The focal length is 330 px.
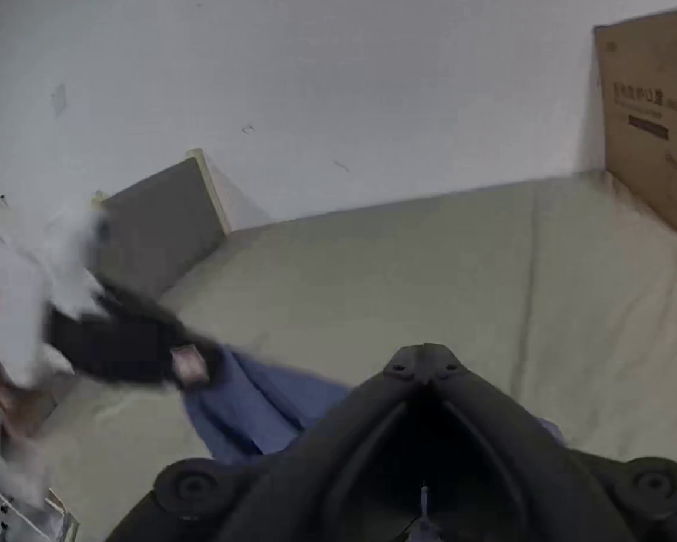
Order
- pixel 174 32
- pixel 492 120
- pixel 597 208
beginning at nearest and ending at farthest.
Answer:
pixel 597 208, pixel 492 120, pixel 174 32

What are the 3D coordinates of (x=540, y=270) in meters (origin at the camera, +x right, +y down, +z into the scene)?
(0.382, 0.010, 0.559)

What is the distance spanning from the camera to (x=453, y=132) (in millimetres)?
952

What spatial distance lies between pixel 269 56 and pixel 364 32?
1.161 ft

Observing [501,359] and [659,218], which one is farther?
[659,218]

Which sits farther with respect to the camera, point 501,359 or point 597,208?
point 597,208

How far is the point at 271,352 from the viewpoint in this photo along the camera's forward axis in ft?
2.062

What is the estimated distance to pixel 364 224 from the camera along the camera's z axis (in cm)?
103.2

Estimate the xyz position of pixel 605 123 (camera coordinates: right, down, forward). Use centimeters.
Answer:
(84.3, -45.4, 74.7)

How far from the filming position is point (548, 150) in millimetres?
879

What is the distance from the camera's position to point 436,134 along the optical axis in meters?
0.973

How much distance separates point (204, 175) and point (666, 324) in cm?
151.1

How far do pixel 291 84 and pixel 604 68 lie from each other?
1048 mm

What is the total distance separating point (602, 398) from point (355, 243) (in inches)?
28.29

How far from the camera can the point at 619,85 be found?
0.589 metres

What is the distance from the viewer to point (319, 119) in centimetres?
107.2

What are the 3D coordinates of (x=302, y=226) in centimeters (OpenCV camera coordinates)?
(-12.9, -15.6, 119.0)

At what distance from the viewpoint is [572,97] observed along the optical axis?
0.757 meters

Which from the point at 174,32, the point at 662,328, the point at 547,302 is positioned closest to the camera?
the point at 662,328

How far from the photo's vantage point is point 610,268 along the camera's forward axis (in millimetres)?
476

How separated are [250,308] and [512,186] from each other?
34.01 inches

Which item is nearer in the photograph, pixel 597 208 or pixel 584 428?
pixel 584 428

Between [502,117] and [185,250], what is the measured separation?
1.197m
